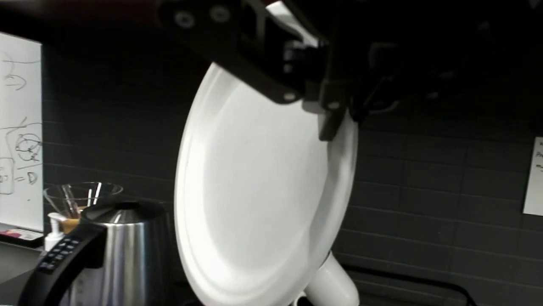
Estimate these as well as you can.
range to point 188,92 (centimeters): 66.7
